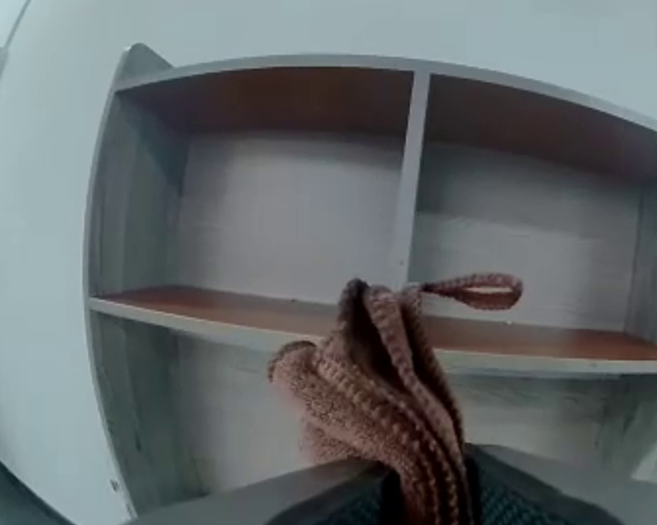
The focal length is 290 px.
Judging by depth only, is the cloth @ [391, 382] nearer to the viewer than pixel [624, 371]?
Yes

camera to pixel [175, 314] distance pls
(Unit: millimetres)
261 millimetres

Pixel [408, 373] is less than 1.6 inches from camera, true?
No

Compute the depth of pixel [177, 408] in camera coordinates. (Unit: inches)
15.7 inches

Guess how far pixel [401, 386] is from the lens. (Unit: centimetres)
8.5 centimetres

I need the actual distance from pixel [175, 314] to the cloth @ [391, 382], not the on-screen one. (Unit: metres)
0.231 metres

